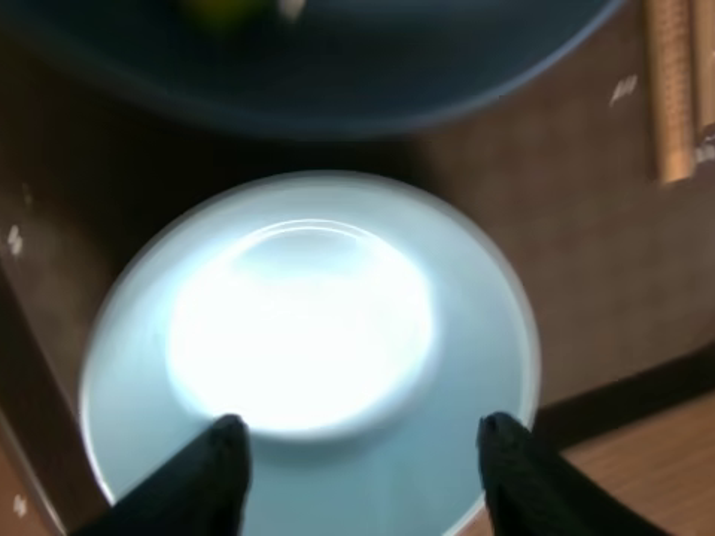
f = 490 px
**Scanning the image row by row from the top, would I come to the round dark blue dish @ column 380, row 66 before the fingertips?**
Yes.

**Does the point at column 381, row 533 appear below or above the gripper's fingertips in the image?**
Below.

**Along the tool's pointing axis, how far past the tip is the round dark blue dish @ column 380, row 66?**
8.7 cm.

